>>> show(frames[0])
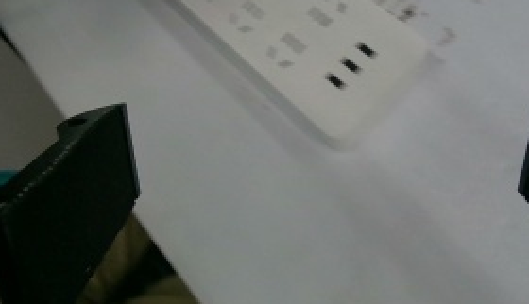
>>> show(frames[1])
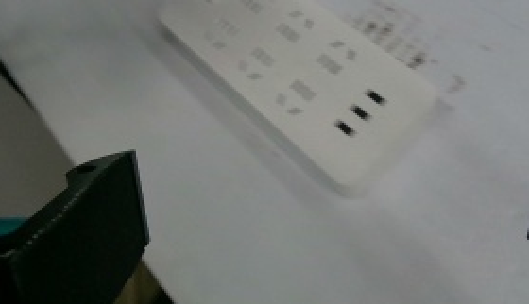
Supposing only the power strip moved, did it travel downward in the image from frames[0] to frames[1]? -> yes
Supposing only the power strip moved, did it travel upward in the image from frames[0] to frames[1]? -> no
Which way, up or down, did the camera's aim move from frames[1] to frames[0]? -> down
